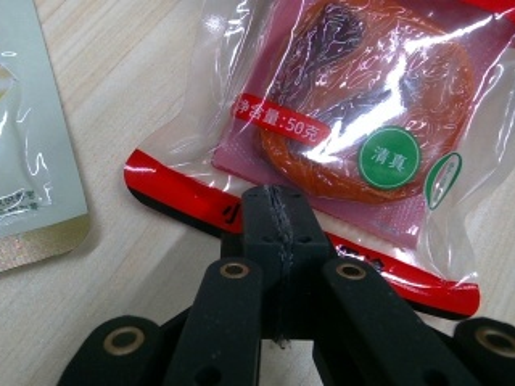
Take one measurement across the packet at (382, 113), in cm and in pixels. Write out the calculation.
Real size ≈ 12.7 cm
Opposite edges: (196, 46), (514, 162)
Apparent size = √((514 − 196)² + (162 − 46)²) = 338 px
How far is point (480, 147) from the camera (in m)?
0.129
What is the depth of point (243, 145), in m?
0.107
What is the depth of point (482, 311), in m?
0.115
